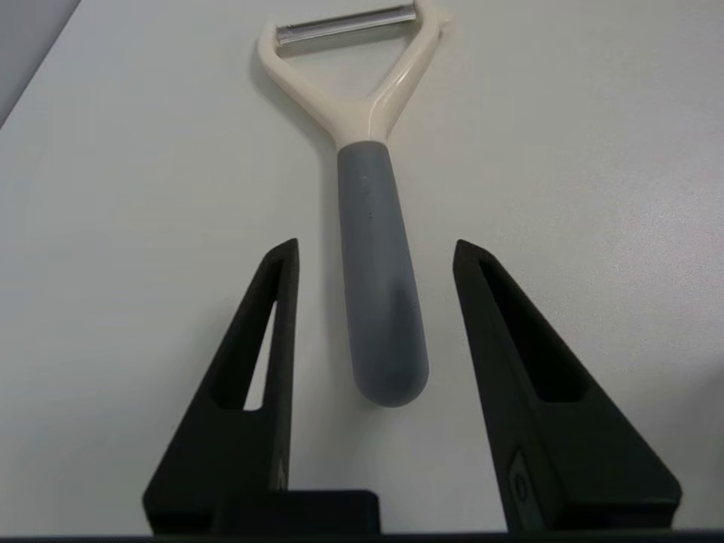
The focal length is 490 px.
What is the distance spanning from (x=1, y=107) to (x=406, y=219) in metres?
0.171

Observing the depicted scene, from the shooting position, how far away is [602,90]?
0.579 ft

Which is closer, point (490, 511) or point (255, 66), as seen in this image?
point (490, 511)

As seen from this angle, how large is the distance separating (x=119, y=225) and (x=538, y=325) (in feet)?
0.526

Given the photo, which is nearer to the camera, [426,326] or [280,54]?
[426,326]

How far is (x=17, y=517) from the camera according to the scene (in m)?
0.173

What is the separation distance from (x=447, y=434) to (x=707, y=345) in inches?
3.51

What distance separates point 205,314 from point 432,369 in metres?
0.084

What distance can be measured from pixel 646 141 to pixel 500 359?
0.126 meters

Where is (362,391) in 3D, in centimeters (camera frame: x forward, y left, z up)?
(15.8, 0.0, -3.9)

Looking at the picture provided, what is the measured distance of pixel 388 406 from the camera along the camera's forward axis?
6.58 inches

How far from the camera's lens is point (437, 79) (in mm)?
183

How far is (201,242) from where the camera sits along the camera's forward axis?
0.182 m

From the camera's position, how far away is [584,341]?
0.164 meters

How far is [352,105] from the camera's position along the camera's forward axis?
0.179m

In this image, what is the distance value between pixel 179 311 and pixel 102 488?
2.76 inches

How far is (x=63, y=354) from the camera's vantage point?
0.180 metres

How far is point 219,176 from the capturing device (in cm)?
18.5

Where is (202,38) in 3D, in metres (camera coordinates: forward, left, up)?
(0.194, 0.065, 0.094)

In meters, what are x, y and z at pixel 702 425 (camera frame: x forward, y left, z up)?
(0.157, -0.109, -0.049)
